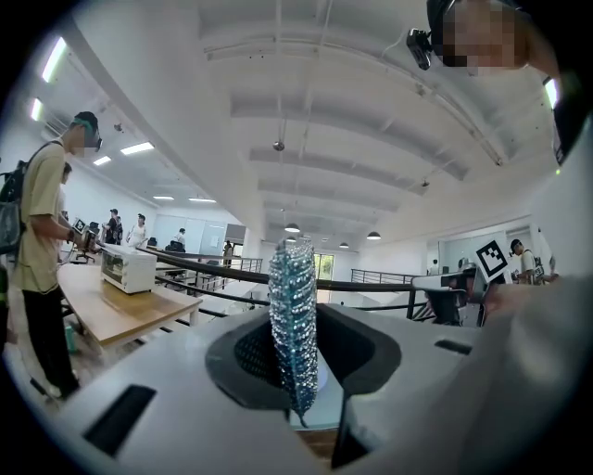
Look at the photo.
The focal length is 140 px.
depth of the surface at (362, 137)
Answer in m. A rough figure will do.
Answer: 2.57 metres
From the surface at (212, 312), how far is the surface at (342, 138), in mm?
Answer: 3816 millimetres
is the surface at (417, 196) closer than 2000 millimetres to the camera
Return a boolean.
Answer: False
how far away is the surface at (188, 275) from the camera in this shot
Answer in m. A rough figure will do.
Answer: 2.21 metres
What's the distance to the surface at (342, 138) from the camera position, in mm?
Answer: 2743 millimetres
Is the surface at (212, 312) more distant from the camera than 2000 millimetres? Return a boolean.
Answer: False
